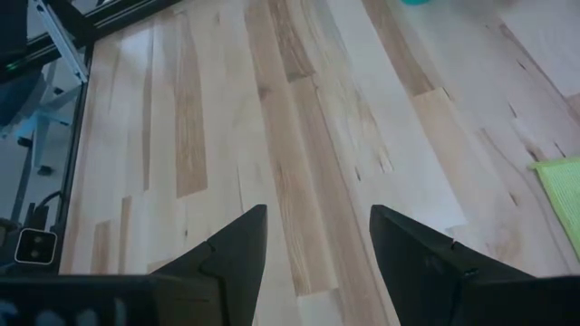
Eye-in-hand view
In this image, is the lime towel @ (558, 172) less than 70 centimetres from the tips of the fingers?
Yes.
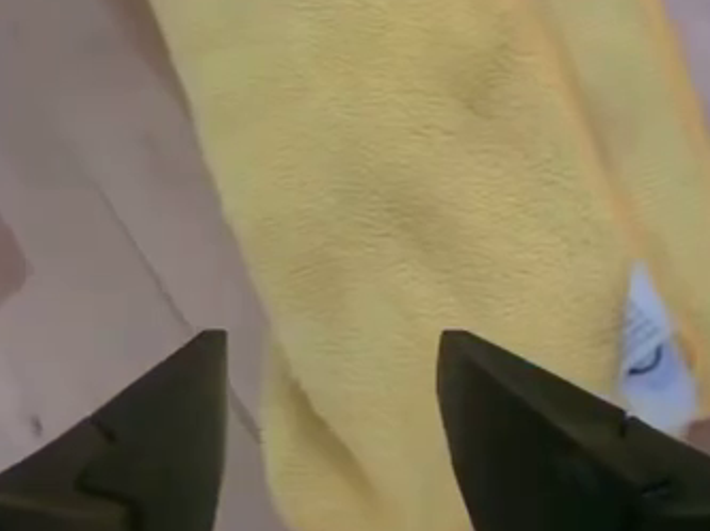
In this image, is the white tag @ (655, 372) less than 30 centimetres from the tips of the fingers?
Yes.
